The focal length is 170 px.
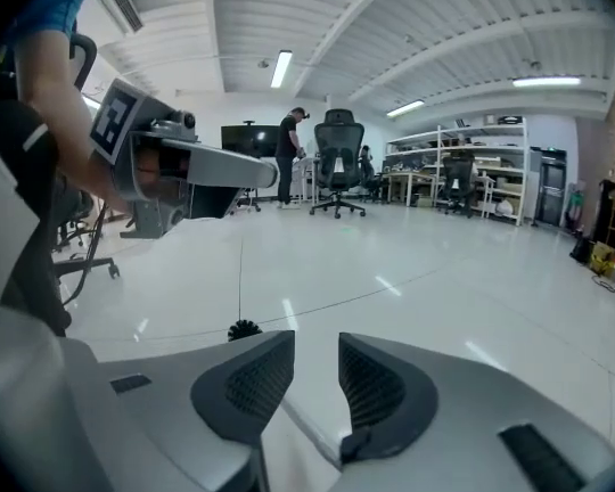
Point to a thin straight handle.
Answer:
(308, 432)

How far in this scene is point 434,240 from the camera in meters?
1.090

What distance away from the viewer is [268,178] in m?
0.151

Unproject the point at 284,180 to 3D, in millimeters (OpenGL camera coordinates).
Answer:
(-388, 1067, -2710)

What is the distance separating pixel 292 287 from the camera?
589 mm

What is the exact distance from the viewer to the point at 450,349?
29.5 cm

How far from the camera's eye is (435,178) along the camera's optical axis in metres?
3.460

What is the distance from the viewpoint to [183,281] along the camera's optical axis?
0.604 m

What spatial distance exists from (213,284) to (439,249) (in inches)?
48.12

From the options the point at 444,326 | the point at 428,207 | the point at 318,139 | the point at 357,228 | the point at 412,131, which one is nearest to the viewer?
the point at 444,326

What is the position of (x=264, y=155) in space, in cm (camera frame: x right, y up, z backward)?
(-97.9, 203.3, -359.5)

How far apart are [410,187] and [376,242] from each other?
3.088m

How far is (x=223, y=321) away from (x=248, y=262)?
38.5cm

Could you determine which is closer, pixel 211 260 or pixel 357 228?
pixel 211 260

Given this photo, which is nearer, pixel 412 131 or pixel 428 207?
pixel 428 207

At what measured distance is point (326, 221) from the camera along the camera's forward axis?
1.702m

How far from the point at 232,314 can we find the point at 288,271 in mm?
295

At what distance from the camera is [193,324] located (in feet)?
1.320
